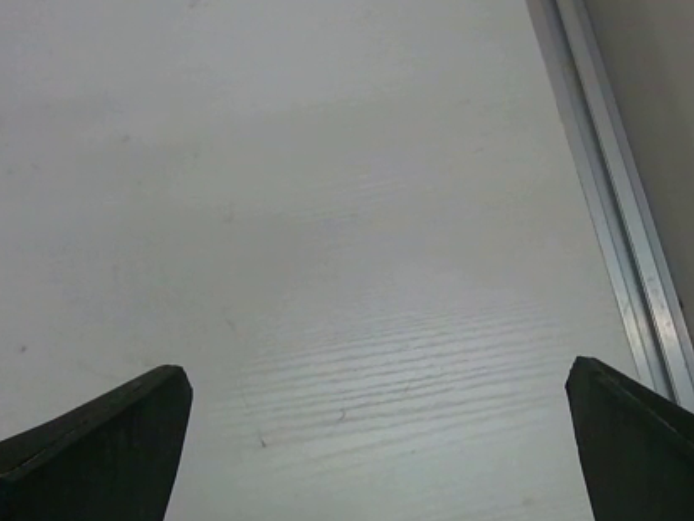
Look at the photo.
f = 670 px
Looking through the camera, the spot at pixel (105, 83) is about 36.8 cm away.
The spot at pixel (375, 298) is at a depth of 31.8 cm.
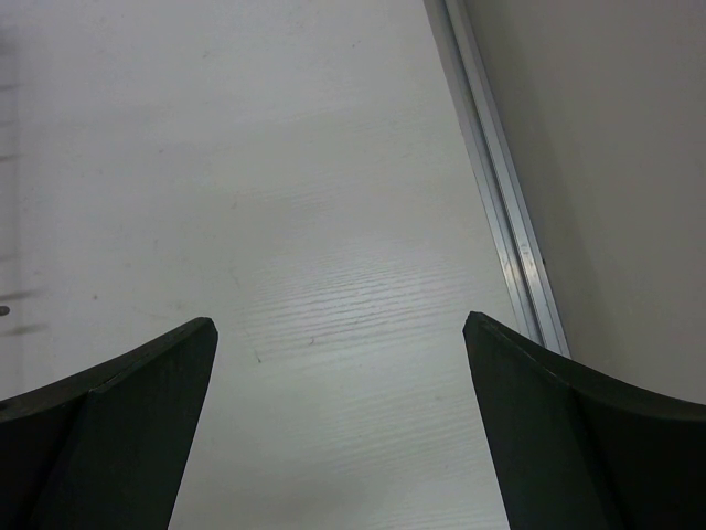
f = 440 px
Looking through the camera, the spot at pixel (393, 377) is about 28.6 cm away.
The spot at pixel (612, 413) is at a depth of 6.5 cm.
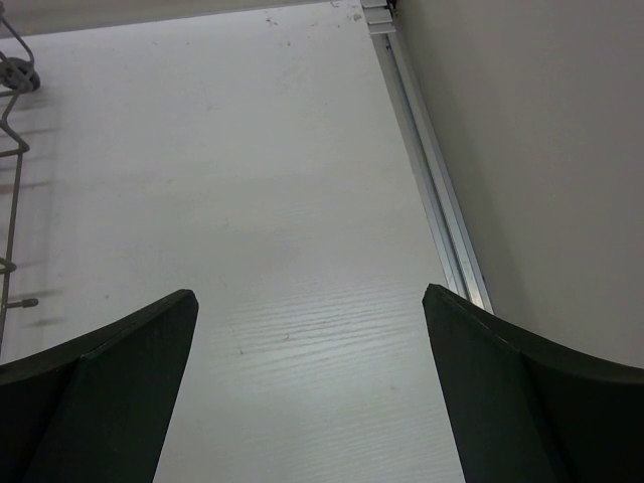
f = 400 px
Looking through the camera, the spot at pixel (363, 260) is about 34.2 cm away.
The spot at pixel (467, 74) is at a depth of 36.3 cm.
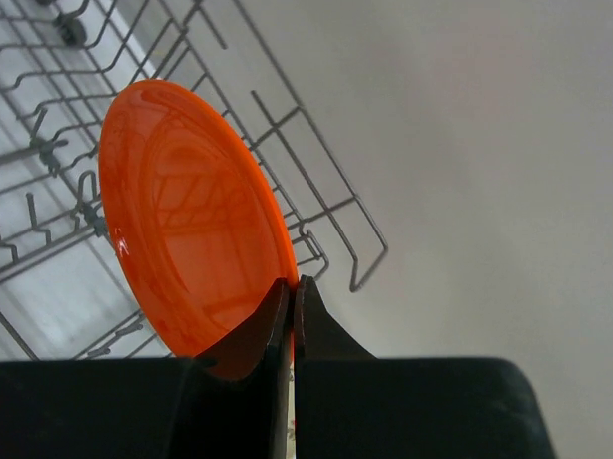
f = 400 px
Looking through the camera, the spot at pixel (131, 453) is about 2.9 cm away.
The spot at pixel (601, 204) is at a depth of 34.8 cm.
